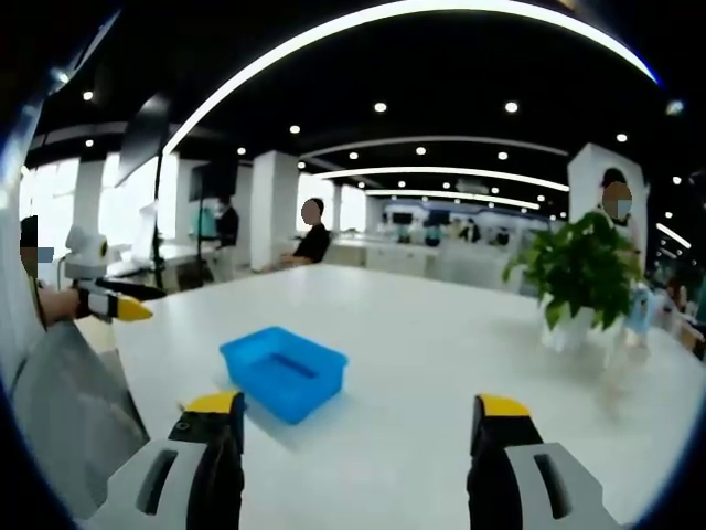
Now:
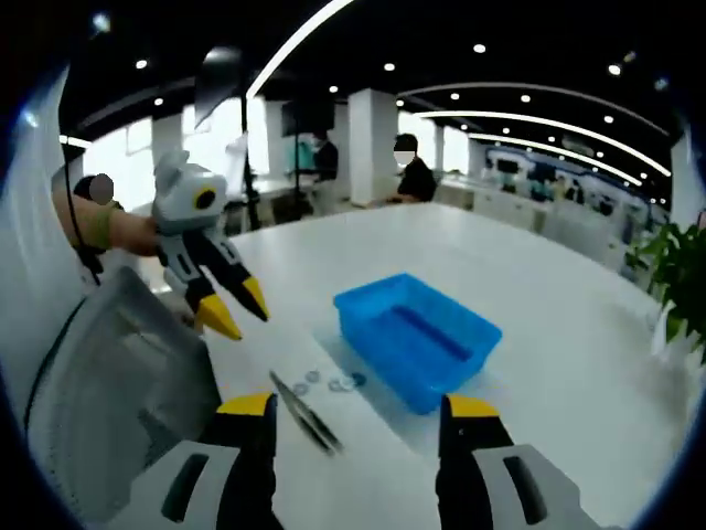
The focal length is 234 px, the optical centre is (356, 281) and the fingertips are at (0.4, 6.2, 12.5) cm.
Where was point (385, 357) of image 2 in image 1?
[262, 388]
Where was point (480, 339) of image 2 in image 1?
[327, 364]
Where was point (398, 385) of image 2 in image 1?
[272, 406]
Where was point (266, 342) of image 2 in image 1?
[172, 383]
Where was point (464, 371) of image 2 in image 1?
[320, 388]
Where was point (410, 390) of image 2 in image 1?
[277, 405]
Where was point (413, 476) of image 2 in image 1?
[292, 469]
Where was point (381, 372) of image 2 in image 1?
[260, 399]
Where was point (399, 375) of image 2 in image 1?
[272, 399]
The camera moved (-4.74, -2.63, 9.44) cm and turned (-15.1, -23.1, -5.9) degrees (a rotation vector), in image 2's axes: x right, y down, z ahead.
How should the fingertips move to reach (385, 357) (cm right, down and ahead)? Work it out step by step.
Same point in image 1: (262, 388)
Lens distortion: too large to triangulate
Estimated depth ≈ 21.3 cm
Right of the camera ≈ 2.7 cm
Down from the camera ≈ 7.2 cm
From the fingertips = (right, down, depth) - fingertips = (2.7, 7.2, 21.3) - (0.4, 6.2, 12.5) = (2.3, 1.0, 8.8) cm
Is that point where the fingertips would close? no
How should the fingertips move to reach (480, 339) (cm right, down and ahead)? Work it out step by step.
Same point in image 1: (327, 364)
Lens distortion: too large to triangulate
Estimated depth ≈ 23.5 cm
Right of the camera ≈ 14.1 cm
Down from the camera ≈ 6.7 cm
From the fingertips = (right, down, depth) - fingertips = (14.1, 6.7, 23.5) - (0.4, 6.2, 12.5) = (13.7, 0.5, 11.0) cm
Is that point where the fingertips would close? no
